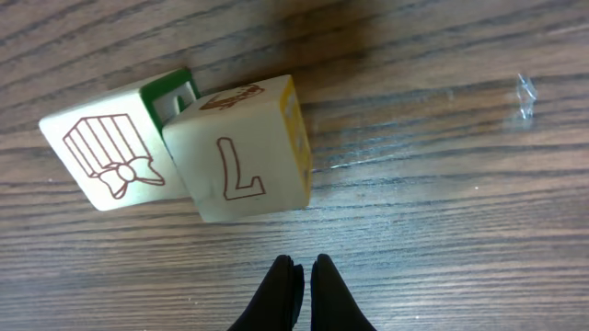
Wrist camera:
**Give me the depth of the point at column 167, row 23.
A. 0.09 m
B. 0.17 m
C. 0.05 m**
A

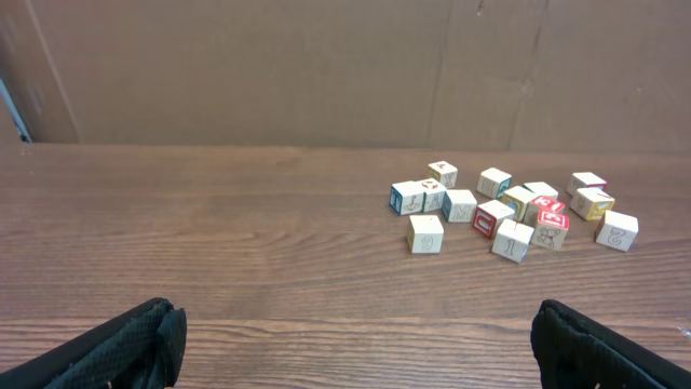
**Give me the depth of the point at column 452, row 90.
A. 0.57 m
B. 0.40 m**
A

